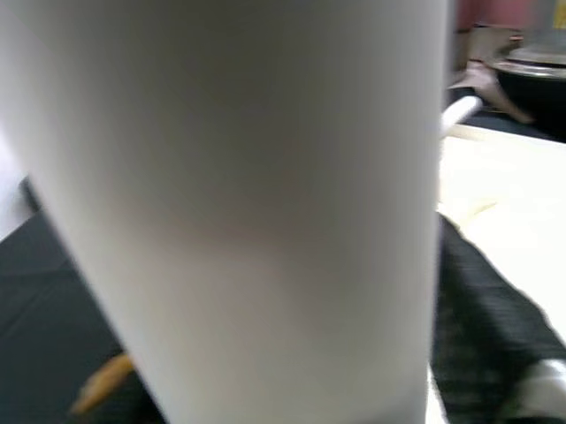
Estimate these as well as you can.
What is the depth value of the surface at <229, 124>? 1.8 inches
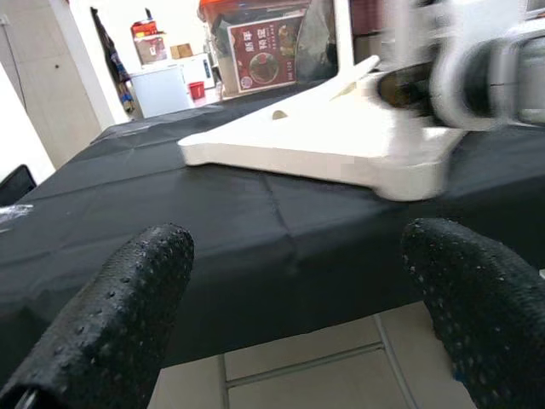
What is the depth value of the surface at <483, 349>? 2.6 inches
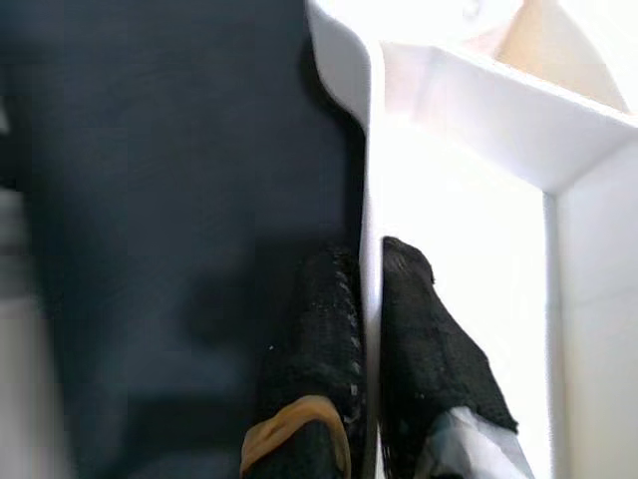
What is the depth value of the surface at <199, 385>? 4.9 inches
